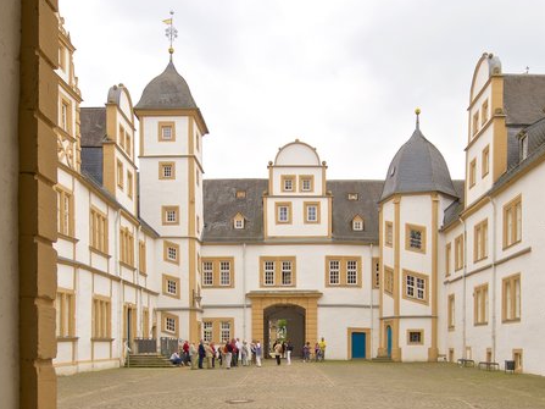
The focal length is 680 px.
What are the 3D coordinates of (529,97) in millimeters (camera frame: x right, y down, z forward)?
(11489, -4737, 30488)

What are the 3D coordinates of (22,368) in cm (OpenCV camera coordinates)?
(-146, 96, 396)

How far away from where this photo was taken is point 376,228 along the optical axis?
45.1 metres

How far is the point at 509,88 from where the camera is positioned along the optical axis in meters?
31.1

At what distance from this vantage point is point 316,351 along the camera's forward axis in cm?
4117

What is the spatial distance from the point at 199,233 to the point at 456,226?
604 inches

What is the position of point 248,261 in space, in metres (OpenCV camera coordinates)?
(-1.51, 3.65, 42.67)

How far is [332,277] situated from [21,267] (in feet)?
128

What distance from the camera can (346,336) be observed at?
1653 inches

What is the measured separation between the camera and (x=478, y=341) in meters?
30.0

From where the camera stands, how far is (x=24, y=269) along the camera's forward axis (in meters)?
4.03

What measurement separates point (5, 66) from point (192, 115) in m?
35.2

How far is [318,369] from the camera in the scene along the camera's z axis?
29953 millimetres

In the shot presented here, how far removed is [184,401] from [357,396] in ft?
13.6

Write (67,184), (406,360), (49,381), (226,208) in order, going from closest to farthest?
(49,381), (67,184), (406,360), (226,208)

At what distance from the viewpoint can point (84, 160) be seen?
30.3 metres

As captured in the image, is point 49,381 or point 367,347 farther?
point 367,347

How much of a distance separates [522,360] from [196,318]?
21.1 m

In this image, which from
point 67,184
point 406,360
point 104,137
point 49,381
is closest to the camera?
point 49,381

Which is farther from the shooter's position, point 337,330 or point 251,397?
point 337,330

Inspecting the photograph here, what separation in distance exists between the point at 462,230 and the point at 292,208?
39.5 ft

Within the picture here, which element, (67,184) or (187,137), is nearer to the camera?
(67,184)

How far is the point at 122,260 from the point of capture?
30933 mm
